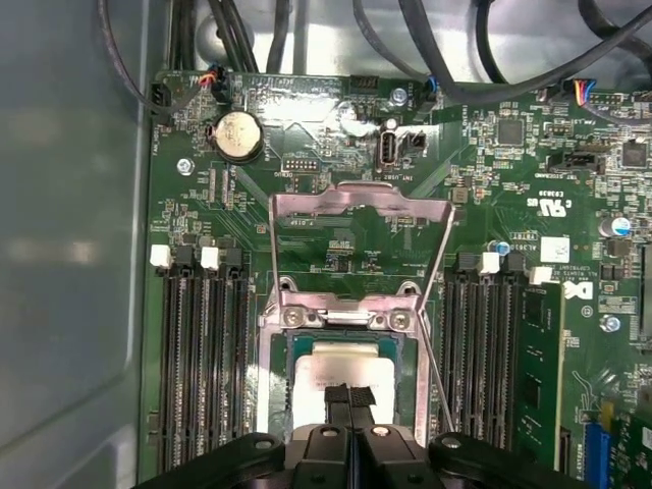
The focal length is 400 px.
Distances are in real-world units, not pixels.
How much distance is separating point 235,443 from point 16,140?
0.098 metres

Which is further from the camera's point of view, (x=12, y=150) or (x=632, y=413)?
(x=632, y=413)

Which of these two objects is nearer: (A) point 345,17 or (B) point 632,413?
(B) point 632,413

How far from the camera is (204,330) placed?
0.588 ft

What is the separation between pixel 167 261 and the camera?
16.6cm

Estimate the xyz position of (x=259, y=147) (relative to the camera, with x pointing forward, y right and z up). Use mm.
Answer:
(179, -30, 45)

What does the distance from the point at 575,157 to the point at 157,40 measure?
19.7cm

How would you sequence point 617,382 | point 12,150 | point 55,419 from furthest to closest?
point 617,382 > point 55,419 > point 12,150

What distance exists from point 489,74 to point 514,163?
4.5 cm

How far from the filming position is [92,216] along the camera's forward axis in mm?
143

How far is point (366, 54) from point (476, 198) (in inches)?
3.48

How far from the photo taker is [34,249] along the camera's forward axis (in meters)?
0.115

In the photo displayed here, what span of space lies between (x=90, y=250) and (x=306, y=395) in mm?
103

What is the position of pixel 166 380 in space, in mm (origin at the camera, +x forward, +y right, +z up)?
(179, -71, -59)

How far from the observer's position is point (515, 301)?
0.178 meters

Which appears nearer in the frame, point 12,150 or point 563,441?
point 12,150

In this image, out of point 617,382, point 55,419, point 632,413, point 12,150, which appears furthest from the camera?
point 617,382

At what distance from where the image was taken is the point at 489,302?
180 mm

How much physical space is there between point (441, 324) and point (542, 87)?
0.116 meters

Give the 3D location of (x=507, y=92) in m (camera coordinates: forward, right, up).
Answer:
(0.176, 0.080, 0.069)

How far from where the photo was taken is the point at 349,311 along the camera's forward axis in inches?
6.96

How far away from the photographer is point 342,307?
0.581 ft

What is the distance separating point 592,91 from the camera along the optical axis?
0.611 ft
